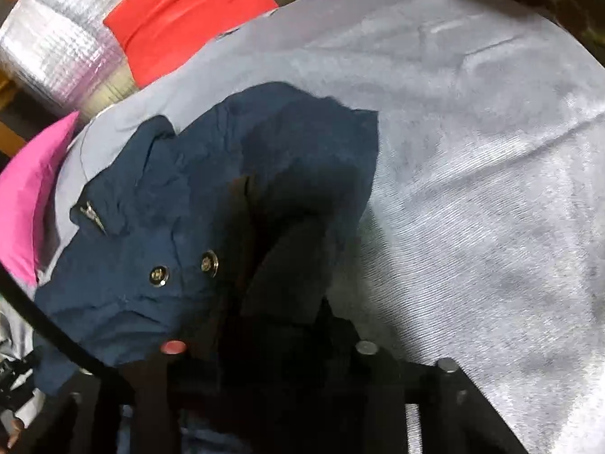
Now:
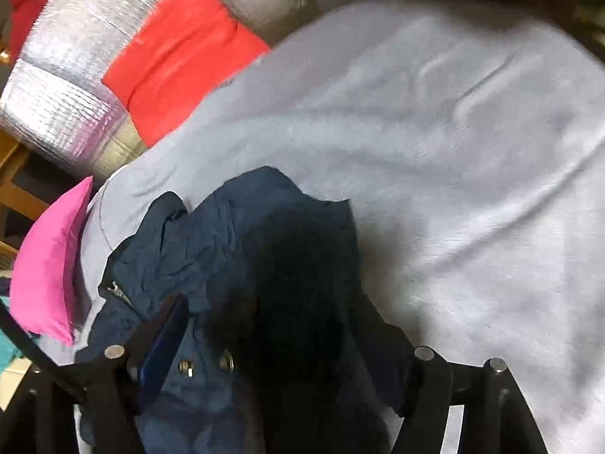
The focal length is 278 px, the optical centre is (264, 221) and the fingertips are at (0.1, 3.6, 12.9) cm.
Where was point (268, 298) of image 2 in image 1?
[266, 193]
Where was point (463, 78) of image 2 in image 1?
[473, 41]
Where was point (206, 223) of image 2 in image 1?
[200, 135]
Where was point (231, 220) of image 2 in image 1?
[230, 127]
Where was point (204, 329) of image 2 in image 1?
[185, 235]
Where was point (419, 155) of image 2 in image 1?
[427, 90]
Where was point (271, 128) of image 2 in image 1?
[276, 62]
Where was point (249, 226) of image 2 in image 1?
[252, 129]
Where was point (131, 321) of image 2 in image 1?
[100, 245]
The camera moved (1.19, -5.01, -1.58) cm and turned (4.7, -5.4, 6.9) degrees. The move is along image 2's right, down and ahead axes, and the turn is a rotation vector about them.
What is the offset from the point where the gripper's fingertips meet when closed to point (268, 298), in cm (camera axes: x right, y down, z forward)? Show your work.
Match in image 1: (266, 193)
Lens distortion: small
Corrected for the turn = (266, 193) rotated by (-4.7, 5.4, -6.9) degrees = (290, 214)
Parallax in y = 214 - 298 = -84 px
Pixels from centre = 214 - 221 = -7 px
Depth = (focal length * move down - pixels from centre * move ahead) / parallax = (278 * (-5.01) - (-7) * (-1.58)) / (-84) = (-1392.78 - 11.06) / (-84) = -1403.84 / (-84) = 16.7 cm
Right of the camera ~ 0.3 cm
Down from the camera ~ 4.8 cm
From the fingertips = (right, down, depth) - fingertips = (0.3, 4.8, 16.7) - (0.1, 3.6, 12.9) = (0.2, 1.2, 3.8) cm
Between the fingers? no
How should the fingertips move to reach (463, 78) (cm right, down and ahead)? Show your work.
Match in image 1: (473, 41)
Lens distortion: too large to triangulate
Estimated depth ~ 16.4 cm
Right of the camera ~ 16.6 cm
Down from the camera ~ -12.0 cm
From the fingertips = (right, down, depth) - fingertips = (16.6, -12.0, 16.4) - (0.1, 3.6, 12.9) = (16.5, -15.6, 3.5) cm
Between the fingers? no
